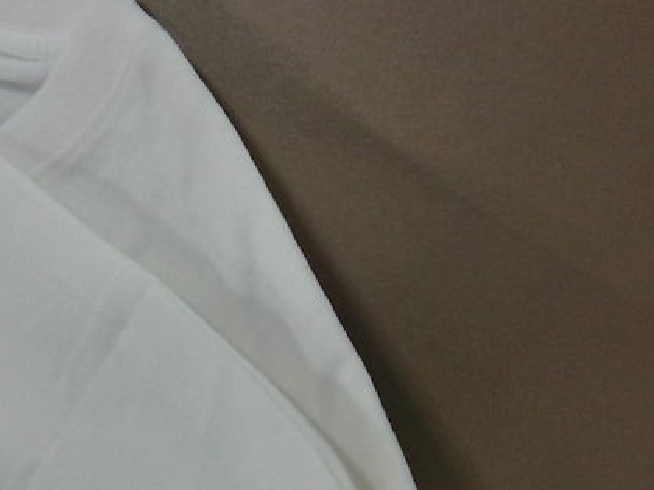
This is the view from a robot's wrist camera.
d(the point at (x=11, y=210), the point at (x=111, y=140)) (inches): 1.6
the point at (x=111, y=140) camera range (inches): 9.1
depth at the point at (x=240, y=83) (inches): 8.8
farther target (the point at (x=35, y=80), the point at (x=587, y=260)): point at (x=35, y=80)
